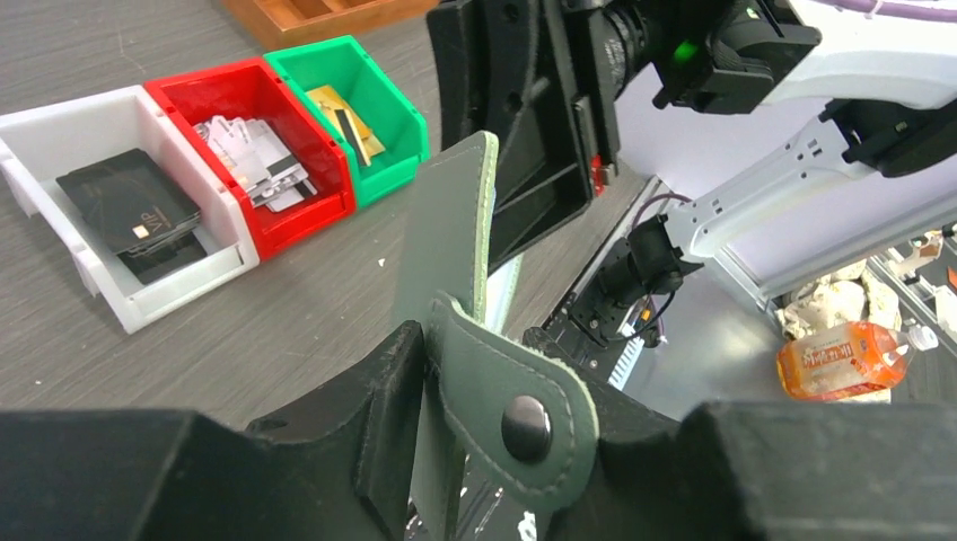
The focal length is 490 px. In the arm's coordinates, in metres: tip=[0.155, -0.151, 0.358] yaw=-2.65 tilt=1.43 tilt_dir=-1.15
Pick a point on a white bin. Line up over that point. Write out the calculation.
White bin: at (58, 138)
Where the gripper would land: (295, 479)
Error right in the picture ~ -0.241 m
Error up in the picture ~ 0.236 m
Picture right, in the arm's axes = (cos(yaw), sin(yaw)) = (cos(-2.65), sin(-2.65)) = (-0.882, -0.472)
Picture up, in the arm's axes = (-sin(yaw), cos(yaw)) = (0.472, -0.882)
Move = error right * picture right + error up * picture up = -0.241 * (-0.882, -0.472) + 0.236 * (0.472, -0.882) = (0.324, -0.094) m
New position = tip + move = (0.155, -0.151) + (0.324, -0.094) = (0.479, -0.245) m
Distance to move = sqrt(0.324**2 + (-0.094)**2) = 0.337 m
Lined up before moving (within 0.02 m)? 0.337 >= 0.02, so no
